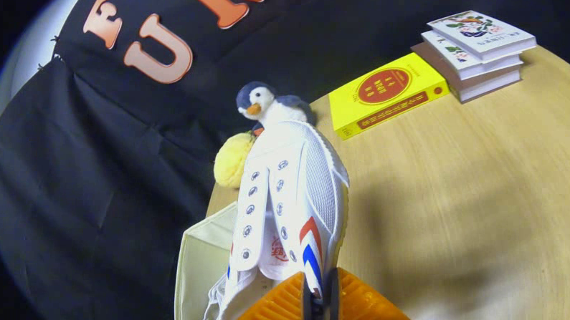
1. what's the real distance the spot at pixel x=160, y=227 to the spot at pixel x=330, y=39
Estimated: 107.6 cm.
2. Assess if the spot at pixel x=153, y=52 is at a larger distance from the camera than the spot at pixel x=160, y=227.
No.
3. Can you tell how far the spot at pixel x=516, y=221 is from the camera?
17.8 cm or so.
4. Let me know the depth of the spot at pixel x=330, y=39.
Approximately 60.4 cm.
